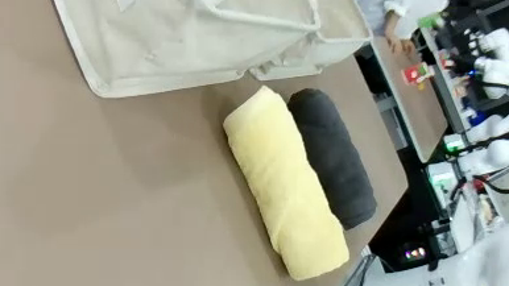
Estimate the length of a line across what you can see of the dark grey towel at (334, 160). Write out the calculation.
True size ≈ 20.9 cm
Edge pixels: (302, 90), (363, 221)
Size in the image = sqrt((363 - 302)^2 + (221 - 90)^2) = 145 px
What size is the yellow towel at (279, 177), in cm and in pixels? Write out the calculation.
True size ≈ 20.8 cm
Edge pixels: (246, 102), (322, 271)
Size in the image = sqrt((322 - 246)^2 + (271 - 102)^2) = 185 px
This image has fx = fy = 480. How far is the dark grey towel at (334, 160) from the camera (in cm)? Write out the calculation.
Depth = focal length * true size / size in the image = 480 * 20.9 / 145 = 69.2 cm
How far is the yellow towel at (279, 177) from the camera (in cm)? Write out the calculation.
Depth = focal length * true size / size in the image = 480 * 20.8 / 185 = 54.0 cm
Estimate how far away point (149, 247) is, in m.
0.409
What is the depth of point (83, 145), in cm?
38.5
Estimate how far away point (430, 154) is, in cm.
205.0
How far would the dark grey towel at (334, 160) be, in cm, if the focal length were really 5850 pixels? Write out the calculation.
Depth = focal length * true size / size in the image = 5850 * 20.9 / 145 = 843.2 cm
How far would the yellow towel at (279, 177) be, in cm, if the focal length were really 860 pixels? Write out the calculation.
Depth = focal length * true size / size in the image = 860 * 20.8 / 185 = 96.7 cm
